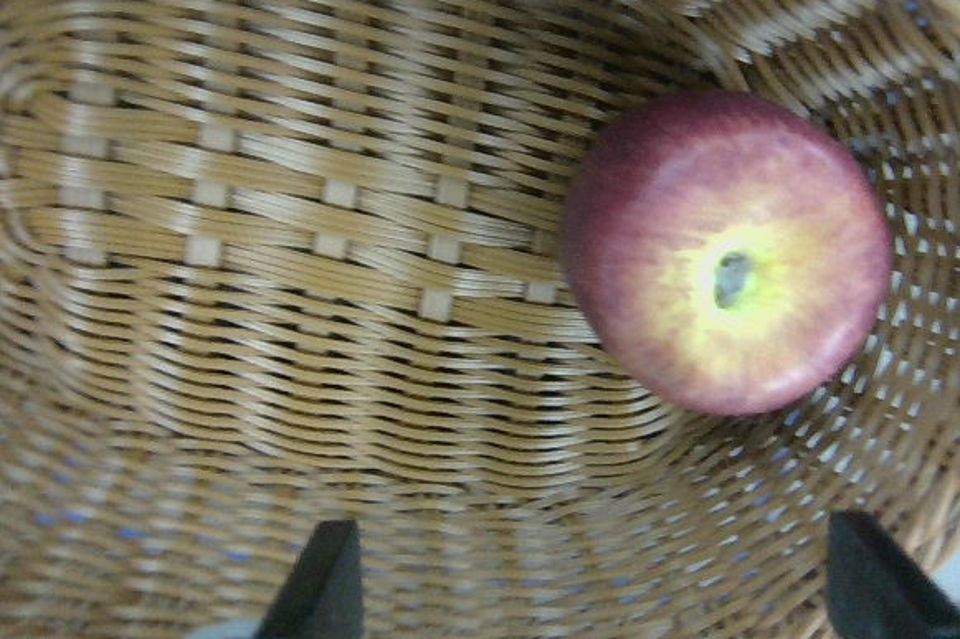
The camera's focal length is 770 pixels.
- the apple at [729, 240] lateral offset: Right by 3.1 cm.
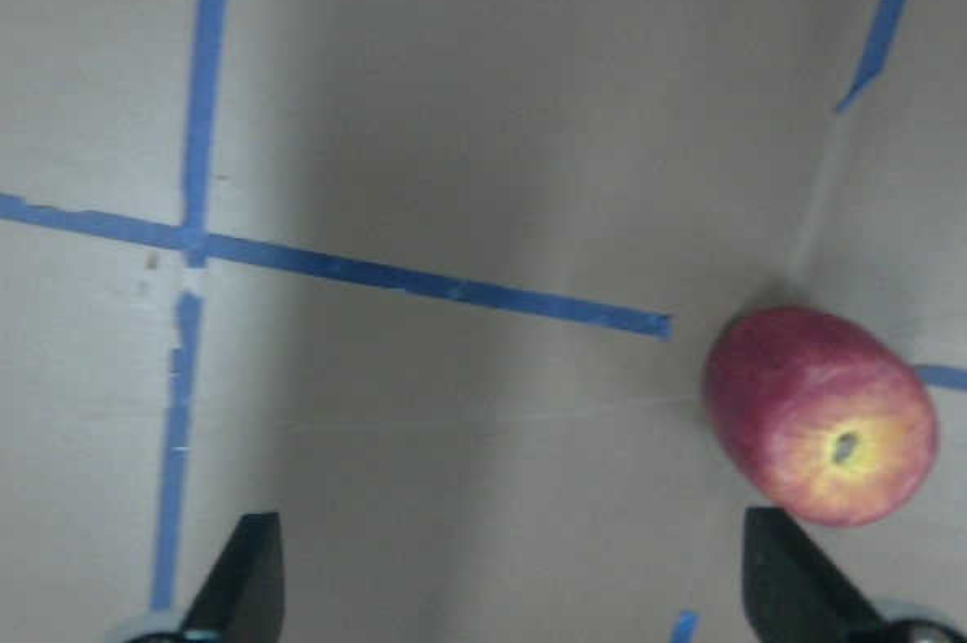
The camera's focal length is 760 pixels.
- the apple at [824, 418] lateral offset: Right by 12.5 cm.
